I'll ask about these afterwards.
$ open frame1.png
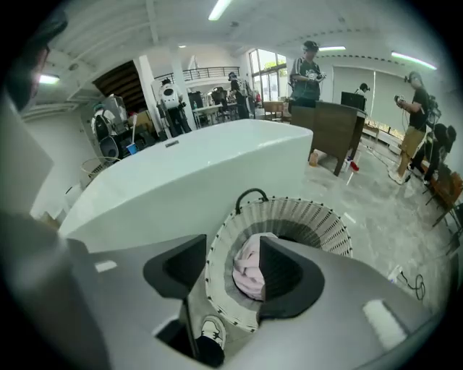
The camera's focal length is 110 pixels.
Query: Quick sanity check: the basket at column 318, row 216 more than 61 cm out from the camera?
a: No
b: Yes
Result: a: No
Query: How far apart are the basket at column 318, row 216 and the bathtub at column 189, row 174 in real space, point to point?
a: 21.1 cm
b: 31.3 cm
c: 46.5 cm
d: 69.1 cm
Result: c: 46.5 cm
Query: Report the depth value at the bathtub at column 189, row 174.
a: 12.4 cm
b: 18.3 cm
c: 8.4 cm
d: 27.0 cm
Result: d: 27.0 cm
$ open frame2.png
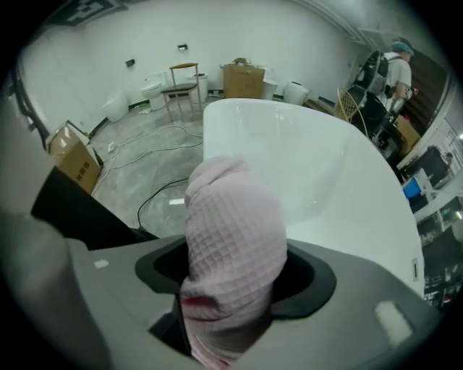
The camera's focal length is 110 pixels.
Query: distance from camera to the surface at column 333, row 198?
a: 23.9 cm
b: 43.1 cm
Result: b: 43.1 cm
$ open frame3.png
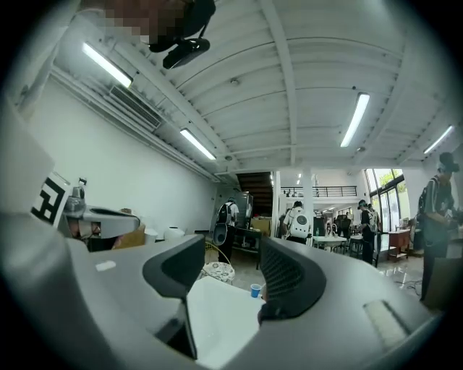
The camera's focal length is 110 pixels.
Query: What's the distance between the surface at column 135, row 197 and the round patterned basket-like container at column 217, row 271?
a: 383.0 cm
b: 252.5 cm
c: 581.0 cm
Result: b: 252.5 cm
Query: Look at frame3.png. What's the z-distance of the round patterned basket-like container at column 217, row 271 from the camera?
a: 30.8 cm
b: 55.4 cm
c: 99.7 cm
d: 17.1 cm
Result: c: 99.7 cm
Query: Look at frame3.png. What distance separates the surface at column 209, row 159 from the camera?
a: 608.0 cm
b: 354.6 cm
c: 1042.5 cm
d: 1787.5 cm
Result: b: 354.6 cm
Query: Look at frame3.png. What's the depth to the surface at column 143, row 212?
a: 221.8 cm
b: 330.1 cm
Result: a: 221.8 cm
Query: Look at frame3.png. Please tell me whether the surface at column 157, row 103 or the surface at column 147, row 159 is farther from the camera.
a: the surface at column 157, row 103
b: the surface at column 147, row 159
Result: b: the surface at column 147, row 159
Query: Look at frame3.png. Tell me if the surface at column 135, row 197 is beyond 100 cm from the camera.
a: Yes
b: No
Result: a: Yes
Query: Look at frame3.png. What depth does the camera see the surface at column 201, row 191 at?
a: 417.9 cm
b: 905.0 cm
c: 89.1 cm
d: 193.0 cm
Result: a: 417.9 cm
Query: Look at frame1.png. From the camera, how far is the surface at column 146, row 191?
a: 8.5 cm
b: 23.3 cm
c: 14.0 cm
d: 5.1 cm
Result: b: 23.3 cm
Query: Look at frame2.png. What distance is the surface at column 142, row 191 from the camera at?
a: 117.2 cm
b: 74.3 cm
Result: b: 74.3 cm
